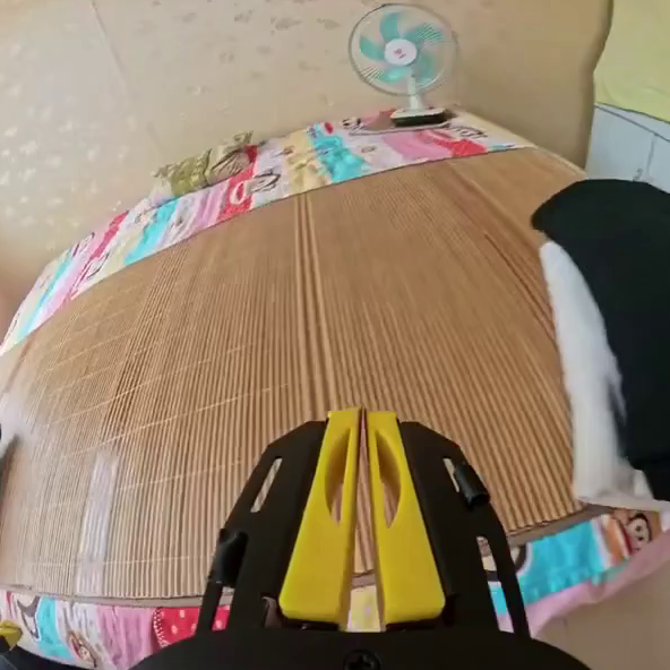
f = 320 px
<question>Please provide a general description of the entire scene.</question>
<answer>The view shows a bed-like surface covered by a brown, finely ribbed mat, with colourful cartoon-patterned fabric visible along its edges. Several items rest on or around it, including black and white fabric at the right and an electric appliance near the far wall. A black and yellow gripper extends into the view from the bottom.</answer>
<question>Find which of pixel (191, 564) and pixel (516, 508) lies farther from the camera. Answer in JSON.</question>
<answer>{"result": "pixel (191, 564)"}</answer>
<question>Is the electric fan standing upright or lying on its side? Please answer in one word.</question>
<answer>Upright</answer>
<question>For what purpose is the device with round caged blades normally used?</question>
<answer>Circulating air for cooling</answer>
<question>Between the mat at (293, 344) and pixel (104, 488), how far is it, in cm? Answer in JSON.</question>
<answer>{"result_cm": 38.7}</answer>
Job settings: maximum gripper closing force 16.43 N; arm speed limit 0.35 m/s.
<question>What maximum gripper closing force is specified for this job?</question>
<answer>The specified maximum gripper closing force is 16.43 N.</answer>
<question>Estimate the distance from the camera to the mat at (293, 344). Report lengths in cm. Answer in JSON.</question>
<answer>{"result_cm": 48.7}</answer>
